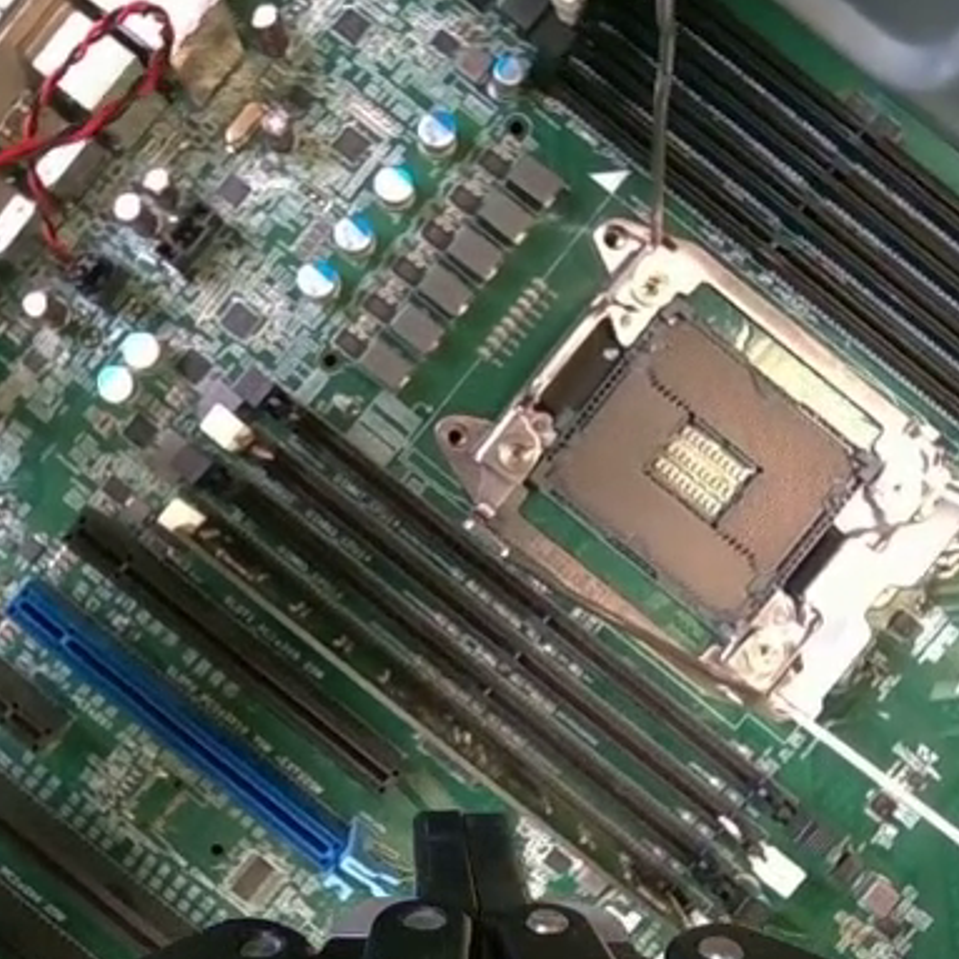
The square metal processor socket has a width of 2.3 inches.
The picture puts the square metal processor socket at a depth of 8.7 inches.
